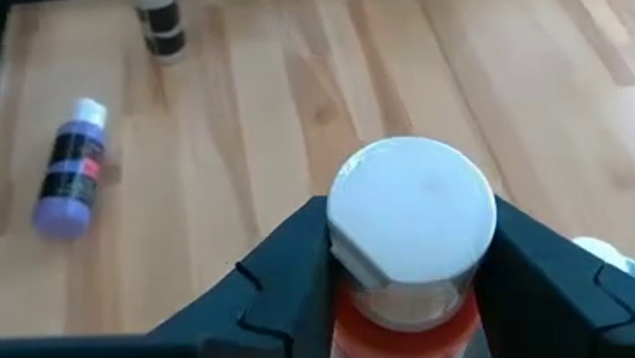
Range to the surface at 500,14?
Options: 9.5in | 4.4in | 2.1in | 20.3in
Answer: 20.3in
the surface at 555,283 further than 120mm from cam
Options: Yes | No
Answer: No
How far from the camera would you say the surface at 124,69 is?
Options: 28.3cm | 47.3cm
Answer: 47.3cm
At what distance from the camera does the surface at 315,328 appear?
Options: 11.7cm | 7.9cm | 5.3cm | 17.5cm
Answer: 7.9cm
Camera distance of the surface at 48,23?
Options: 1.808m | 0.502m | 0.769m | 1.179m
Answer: 0.502m
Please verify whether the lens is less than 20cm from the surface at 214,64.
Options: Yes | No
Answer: No
